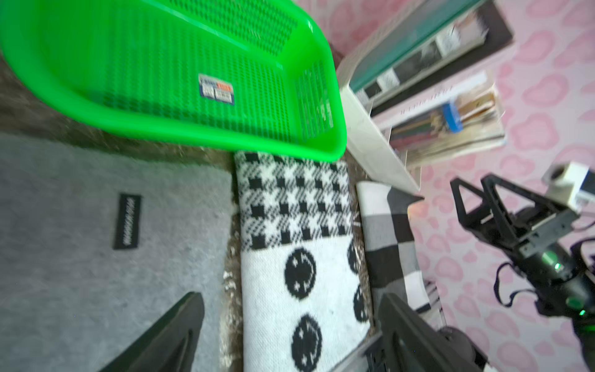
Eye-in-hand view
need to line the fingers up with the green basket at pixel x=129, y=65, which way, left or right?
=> left
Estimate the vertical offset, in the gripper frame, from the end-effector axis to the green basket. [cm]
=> up: 9.6
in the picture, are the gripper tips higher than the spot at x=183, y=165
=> no
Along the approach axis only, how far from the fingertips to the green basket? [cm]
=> 23.4
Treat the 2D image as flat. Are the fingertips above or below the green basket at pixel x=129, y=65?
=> below
